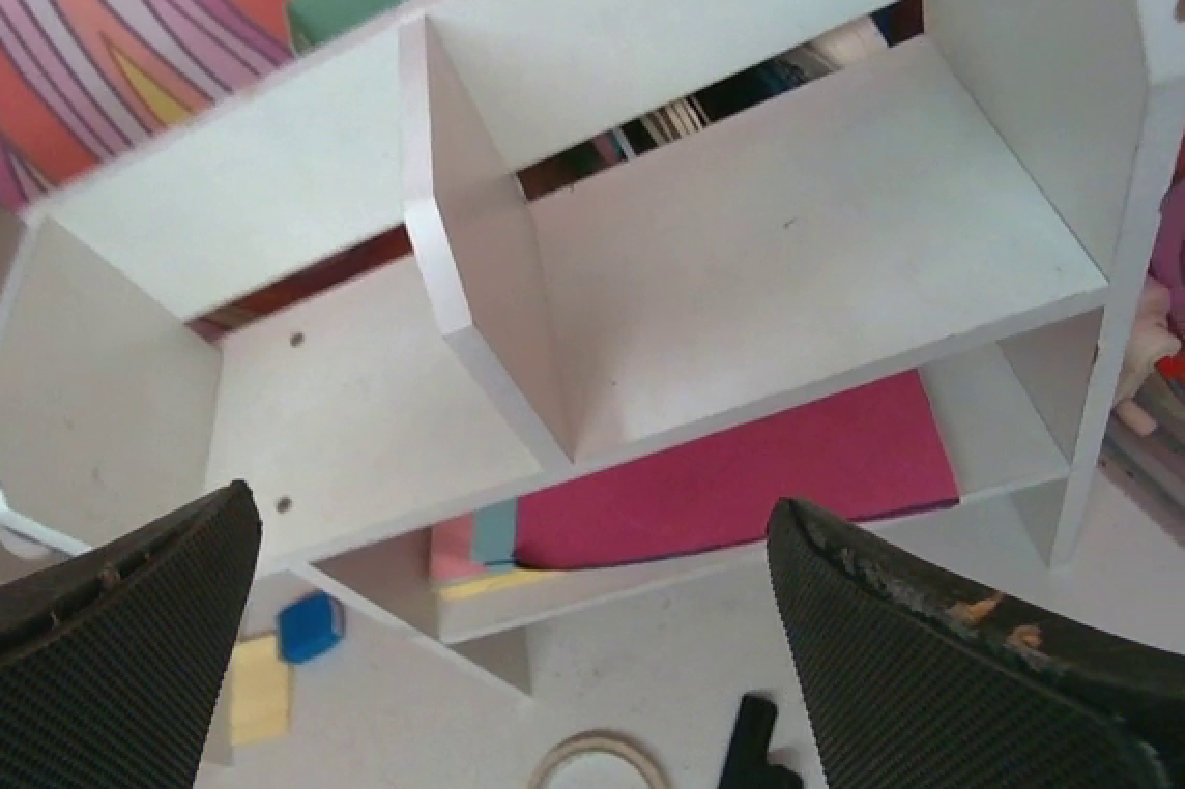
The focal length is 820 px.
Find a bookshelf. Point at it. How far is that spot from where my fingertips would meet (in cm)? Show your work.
Where the fingertips would meet: pixel (511, 510), depth ≈ 14.9 cm
Bookshelf: pixel (939, 210), depth ≈ 29.2 cm
Ahead = object depth - fingertip depth = 29.2 - 14.9 = 14.3 cm
Right of the fingertips ≈ 15.2 cm
Down from the fingertips ≈ -9.1 cm
Total distance = √(ahead² + right² + down²) = √(14.3² + 15.2² + (-9.1)²) = 22.8 cm
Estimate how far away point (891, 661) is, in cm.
10.2
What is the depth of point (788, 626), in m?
0.141
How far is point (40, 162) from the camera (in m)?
0.630
